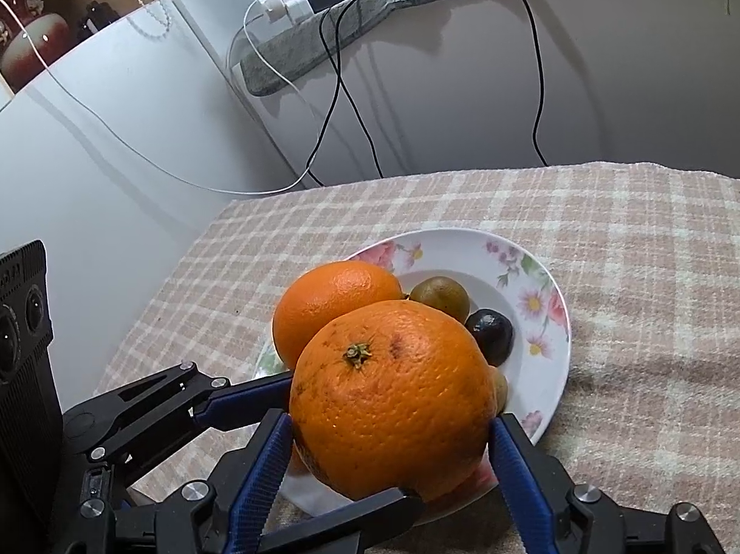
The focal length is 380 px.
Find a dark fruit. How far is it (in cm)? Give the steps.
Position in the image: (490, 327)
Edge pixels: (479, 309), (508, 357)
Apparent span = √((508 - 479)² + (357 - 309)²) = 56 px
Physical span ≈ 2.8 cm
Distance from the camera = focal length × physical span / apparent span = 380 × 2.8 / 56 = 19.0 cm
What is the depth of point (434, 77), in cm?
39.4
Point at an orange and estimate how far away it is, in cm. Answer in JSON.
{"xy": [390, 400], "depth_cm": 10.2}
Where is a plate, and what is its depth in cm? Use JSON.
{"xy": [548, 352], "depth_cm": 15.3}
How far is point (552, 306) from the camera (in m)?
0.163
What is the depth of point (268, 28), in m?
0.463
